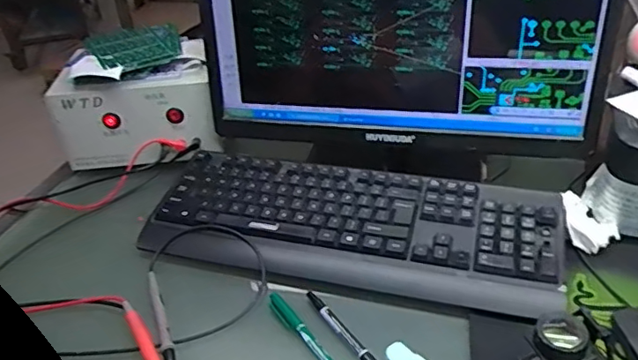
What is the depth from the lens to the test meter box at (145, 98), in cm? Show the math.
Opposite edges: (52, 122), (210, 94)
Actual size across the line of sight: about 21.4 cm
Size in the image = sqrt((210 - 52)^2 + (122 - 94)^2) = 160 px
Focal length: about 550 px
Distance from the camera = focal length * actual size / size in the image = 550 * 21.4 / 160 = 73.6 cm
